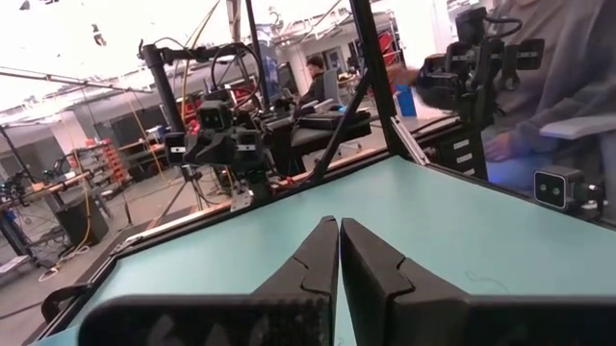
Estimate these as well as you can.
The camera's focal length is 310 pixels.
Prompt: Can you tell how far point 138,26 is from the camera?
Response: approx. 350 centimeters

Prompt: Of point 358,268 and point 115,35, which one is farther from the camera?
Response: point 115,35

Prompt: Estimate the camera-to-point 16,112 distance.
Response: approx. 345 centimeters

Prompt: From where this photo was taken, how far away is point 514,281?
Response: approx. 30 centimeters

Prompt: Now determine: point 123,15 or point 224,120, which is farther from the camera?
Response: point 123,15

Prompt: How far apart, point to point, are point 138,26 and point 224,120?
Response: approx. 381 centimeters

